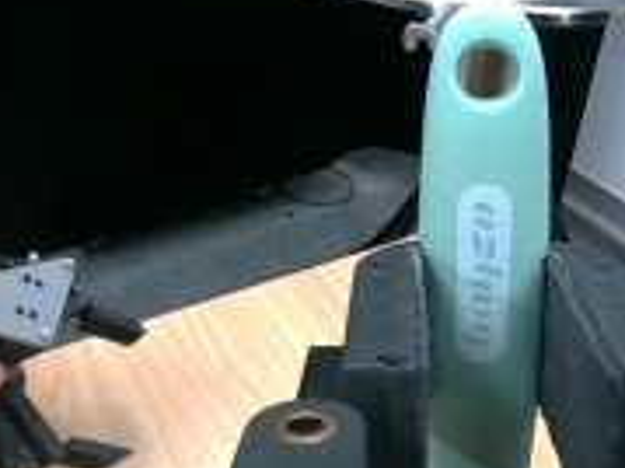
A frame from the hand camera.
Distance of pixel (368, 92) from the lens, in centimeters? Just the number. 191.3
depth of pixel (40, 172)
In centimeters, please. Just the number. 159.3
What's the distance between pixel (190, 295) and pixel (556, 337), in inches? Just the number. 61.7
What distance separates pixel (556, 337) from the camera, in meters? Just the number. 0.092
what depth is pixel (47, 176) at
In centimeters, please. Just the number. 160.7
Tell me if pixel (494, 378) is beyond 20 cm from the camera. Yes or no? No.
